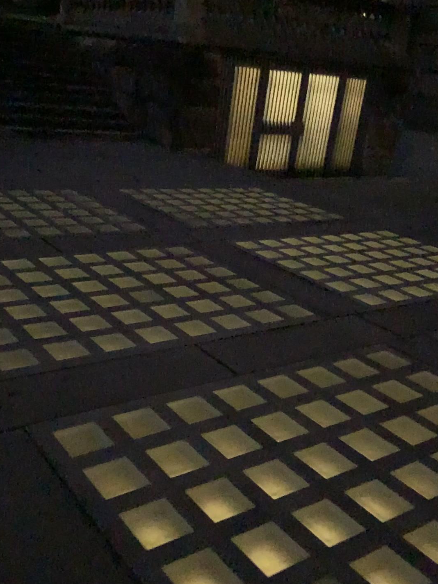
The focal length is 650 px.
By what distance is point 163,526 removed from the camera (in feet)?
7.05

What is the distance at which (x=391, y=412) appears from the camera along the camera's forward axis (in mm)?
3111

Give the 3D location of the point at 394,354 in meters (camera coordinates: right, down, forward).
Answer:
(1.00, 0.35, 3.77)

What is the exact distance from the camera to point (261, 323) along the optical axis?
12.8 feet

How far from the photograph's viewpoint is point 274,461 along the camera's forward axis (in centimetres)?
258

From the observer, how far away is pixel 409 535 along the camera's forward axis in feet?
7.55

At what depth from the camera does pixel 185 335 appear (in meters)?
3.59

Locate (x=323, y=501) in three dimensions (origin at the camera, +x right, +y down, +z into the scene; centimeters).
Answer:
(37, 75, 239)

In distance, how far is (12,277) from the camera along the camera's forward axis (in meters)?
4.05

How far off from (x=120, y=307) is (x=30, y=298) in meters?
0.52

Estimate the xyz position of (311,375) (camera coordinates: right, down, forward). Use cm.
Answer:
(47, 43, 336)

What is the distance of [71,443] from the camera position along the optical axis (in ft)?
8.19

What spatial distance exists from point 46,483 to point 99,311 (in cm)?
159

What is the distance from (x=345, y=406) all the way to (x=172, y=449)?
3.09 feet

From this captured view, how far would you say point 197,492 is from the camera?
2342mm
